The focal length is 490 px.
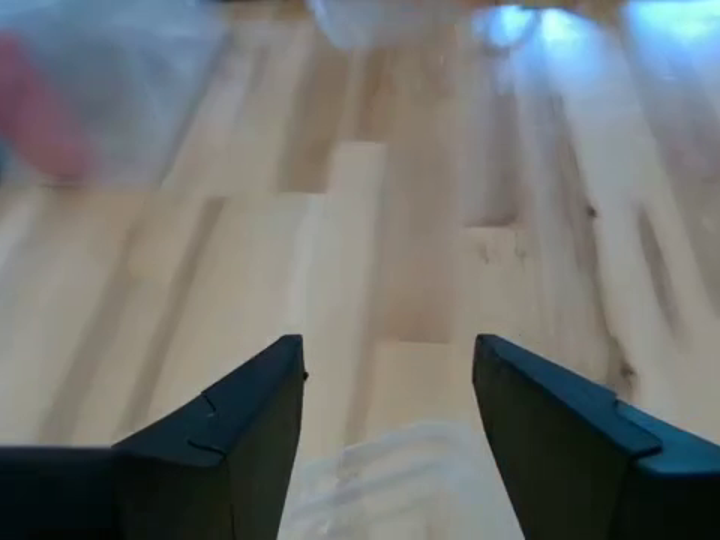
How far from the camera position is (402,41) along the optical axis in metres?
0.430

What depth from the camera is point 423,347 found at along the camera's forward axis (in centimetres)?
26.4

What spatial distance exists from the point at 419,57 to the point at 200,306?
0.917 feet

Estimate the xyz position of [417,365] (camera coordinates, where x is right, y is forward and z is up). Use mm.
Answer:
(30, 258, -50)

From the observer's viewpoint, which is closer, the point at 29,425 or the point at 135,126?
the point at 29,425

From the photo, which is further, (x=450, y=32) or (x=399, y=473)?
(x=450, y=32)

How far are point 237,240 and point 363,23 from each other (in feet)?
0.871

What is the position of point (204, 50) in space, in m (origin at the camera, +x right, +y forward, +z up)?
(-0.148, 0.455, 0.210)

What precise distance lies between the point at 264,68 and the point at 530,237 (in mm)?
279

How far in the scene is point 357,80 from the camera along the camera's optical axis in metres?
0.405

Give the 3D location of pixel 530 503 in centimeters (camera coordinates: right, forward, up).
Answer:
(2.8, 8.0, -3.8)

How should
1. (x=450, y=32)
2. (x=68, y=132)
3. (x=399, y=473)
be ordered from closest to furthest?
(x=399, y=473)
(x=68, y=132)
(x=450, y=32)

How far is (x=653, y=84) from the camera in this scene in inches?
14.47

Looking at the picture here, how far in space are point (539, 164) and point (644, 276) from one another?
0.330ft

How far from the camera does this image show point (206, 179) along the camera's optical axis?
353 millimetres

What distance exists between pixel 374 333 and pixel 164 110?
9.39 inches

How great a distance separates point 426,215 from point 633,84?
19.6cm

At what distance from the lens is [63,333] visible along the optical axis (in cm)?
28.7

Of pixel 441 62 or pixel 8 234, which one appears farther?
pixel 441 62

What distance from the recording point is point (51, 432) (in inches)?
9.84

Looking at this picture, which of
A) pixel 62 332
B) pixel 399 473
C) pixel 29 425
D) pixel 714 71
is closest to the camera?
pixel 399 473

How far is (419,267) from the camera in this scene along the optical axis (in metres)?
0.294

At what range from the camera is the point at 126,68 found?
309 mm
